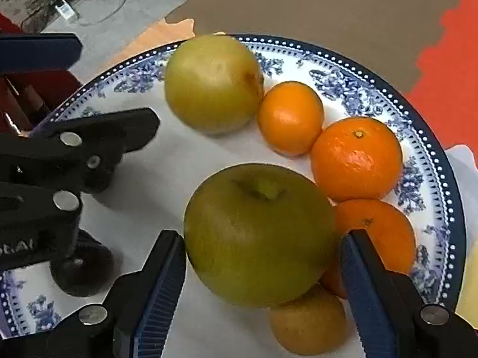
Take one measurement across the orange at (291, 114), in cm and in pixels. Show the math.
Physical span ≈ 3.2 cm
Edges: (271, 147), (309, 87)
Apparent span = √((309 - 271)² + (147 - 87)²) = 71 px
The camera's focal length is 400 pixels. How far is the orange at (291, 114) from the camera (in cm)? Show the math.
Distance = focal length · physical span / apparent span = 400 · 3.2 / 71 = 18.0 cm
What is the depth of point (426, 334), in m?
0.066
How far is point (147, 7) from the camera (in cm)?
148.8
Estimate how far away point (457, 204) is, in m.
0.158
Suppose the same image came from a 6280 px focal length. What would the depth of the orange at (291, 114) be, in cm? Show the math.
Distance = focal length · physical span / apparent span = 6280 · 3.2 / 71 = 283.0 cm
